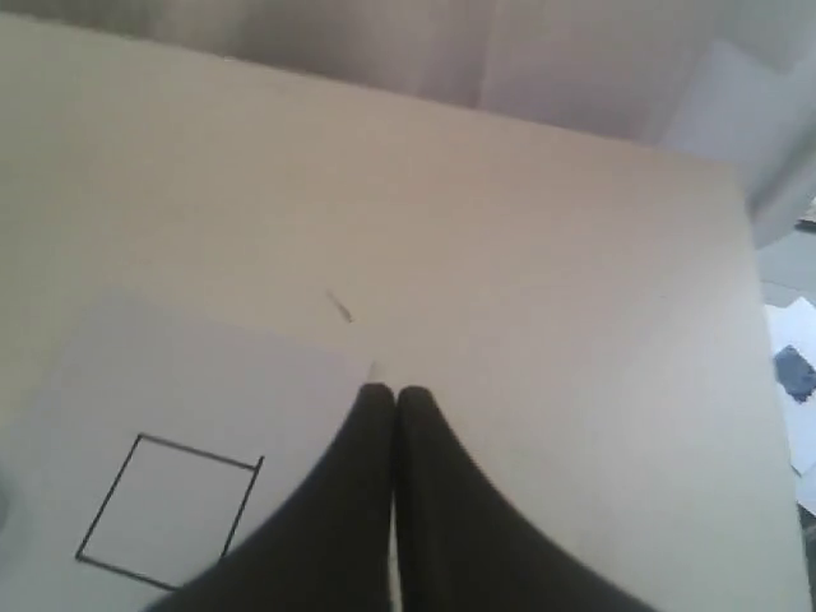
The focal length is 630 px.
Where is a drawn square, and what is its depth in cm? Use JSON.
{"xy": [167, 514], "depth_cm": 40.4}
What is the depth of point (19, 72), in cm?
65.7
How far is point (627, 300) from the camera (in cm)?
53.9
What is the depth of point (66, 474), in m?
0.414
